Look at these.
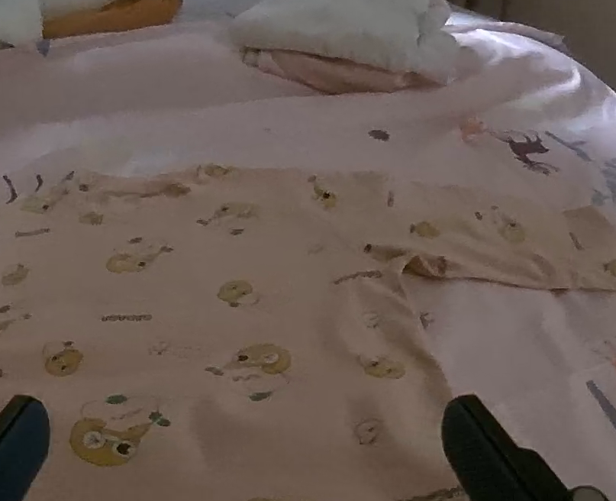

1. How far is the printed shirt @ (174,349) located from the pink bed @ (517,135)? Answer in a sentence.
A straight line from the printed shirt @ (174,349) to the pink bed @ (517,135) would be 493 millimeters long.
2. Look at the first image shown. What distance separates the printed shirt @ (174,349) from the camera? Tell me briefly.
The printed shirt @ (174,349) sits 250 millimeters from the camera.
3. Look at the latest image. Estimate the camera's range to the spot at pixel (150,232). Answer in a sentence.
The z-distance from the camera to the spot at pixel (150,232) is 342 millimeters.
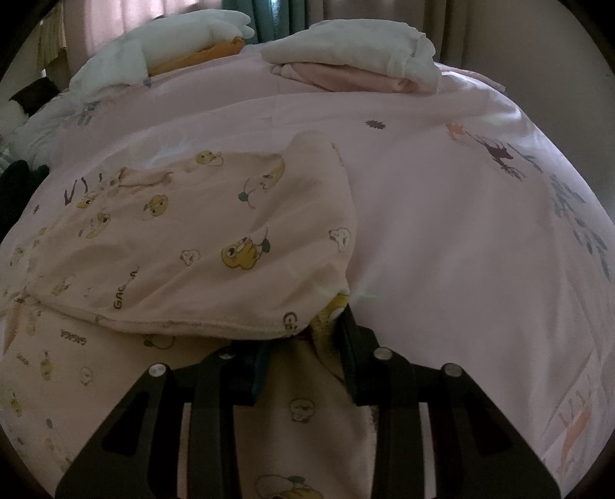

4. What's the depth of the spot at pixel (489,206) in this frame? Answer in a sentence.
The spot at pixel (489,206) has a depth from the camera of 152 millimeters.
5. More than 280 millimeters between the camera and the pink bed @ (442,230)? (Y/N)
N
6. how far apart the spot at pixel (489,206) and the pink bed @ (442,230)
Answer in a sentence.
From the spot at pixel (489,206) to the pink bed @ (442,230) it is 69 millimeters.
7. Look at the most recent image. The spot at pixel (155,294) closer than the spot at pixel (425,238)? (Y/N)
Y
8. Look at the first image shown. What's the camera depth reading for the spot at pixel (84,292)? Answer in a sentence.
The distance from the camera to the spot at pixel (84,292) is 283 millimeters.
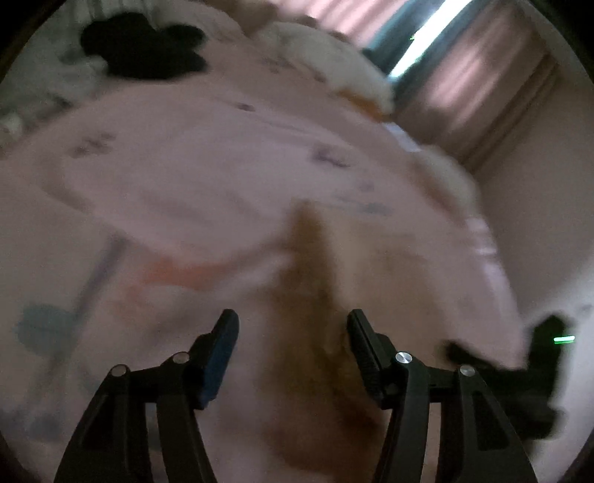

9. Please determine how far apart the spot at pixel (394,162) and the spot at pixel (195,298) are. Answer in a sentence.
The distance of the spot at pixel (394,162) from the spot at pixel (195,298) is about 626 millimeters.
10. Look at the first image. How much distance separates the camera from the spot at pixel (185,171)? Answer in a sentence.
The spot at pixel (185,171) appears at a camera distance of 418 millimeters.
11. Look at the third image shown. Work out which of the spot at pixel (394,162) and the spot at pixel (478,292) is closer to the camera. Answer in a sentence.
Weighing the spot at pixel (394,162) against the spot at pixel (478,292) for camera distance, the nearer is the spot at pixel (478,292).
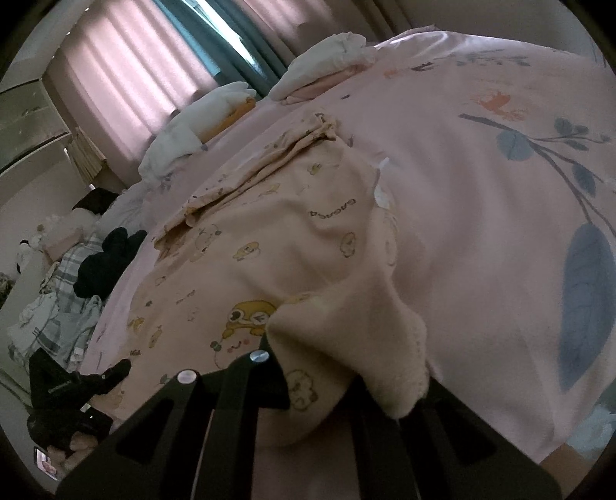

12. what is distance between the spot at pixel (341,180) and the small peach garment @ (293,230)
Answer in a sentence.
The segment joining the spot at pixel (341,180) and the small peach garment @ (293,230) has a length of 50 millimeters.
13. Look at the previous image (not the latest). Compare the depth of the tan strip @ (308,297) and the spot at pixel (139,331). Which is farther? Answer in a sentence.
As for the tan strip @ (308,297) and the spot at pixel (139,331), the farther away is the tan strip @ (308,297).
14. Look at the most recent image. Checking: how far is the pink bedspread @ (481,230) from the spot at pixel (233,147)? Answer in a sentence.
The spot at pixel (233,147) lies at a distance from the pink bedspread @ (481,230) of about 661 millimeters.
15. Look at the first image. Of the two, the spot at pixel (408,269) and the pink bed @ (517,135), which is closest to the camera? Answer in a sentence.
Between the spot at pixel (408,269) and the pink bed @ (517,135), the lens is nearest to the spot at pixel (408,269).
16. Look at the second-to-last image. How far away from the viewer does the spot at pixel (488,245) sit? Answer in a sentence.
Seen from the camera, the spot at pixel (488,245) lies at a depth of 739 millimeters.
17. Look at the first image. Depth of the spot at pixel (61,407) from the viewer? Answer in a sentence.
Looking through the camera, the spot at pixel (61,407) is about 208 millimeters away.
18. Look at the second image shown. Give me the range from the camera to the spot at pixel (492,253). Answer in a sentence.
The distance between the lens and the spot at pixel (492,253) is 123 millimeters.
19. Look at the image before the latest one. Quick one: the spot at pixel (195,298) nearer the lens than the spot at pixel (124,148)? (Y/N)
Y
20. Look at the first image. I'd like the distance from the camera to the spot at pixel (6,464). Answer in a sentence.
Measured from the camera, the spot at pixel (6,464) is 72 millimeters away.
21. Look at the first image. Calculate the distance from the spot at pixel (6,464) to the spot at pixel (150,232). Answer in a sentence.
The actual distance between the spot at pixel (6,464) and the spot at pixel (150,232) is close to 282 millimeters.
